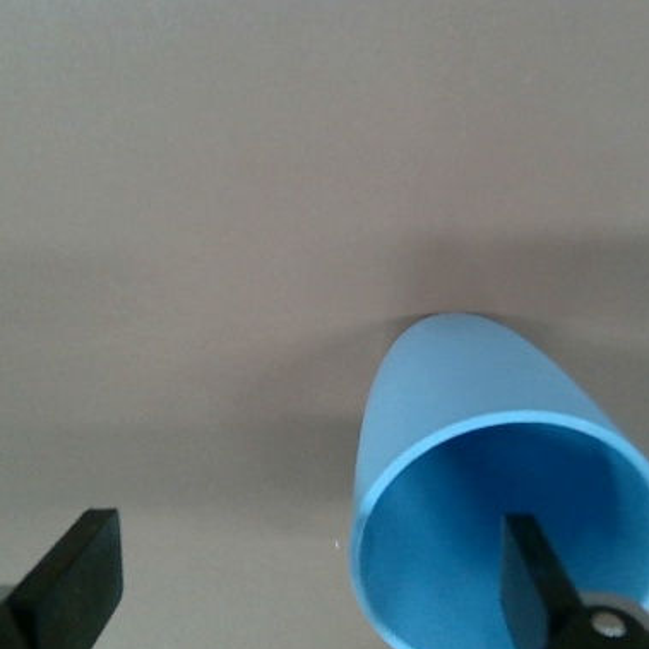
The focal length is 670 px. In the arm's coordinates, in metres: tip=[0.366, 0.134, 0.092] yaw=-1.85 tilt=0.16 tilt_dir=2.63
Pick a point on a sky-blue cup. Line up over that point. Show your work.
Sky-blue cup: at (427, 533)
Going straight down, the gripper lands at: (339, 374)
Gap right in the image ≈ 0.030 m
Gap up in the image ≈ -0.029 m
Image right, in the arm's axes = (cos(yaw), sin(yaw)) = (cos(-1.85), sin(-1.85)) = (-0.276, -0.961)
Image up, in the arm's axes = (-sin(yaw), cos(yaw)) = (0.961, -0.276)
Move = gap right * image right + gap up * image up = 0.030 * (-0.276, -0.961) + (-0.029) * (0.961, -0.276) = (-0.036, -0.021) m
Target = tip + move = (0.366, 0.134) + (-0.036, -0.021) = (0.330, 0.113) m
Distance to move = sqrt((-0.036)^2 + (-0.021)^2) = 0.042 m
Lined up before the move (within 0.02 m)? 0.042 >= 0.02, so no
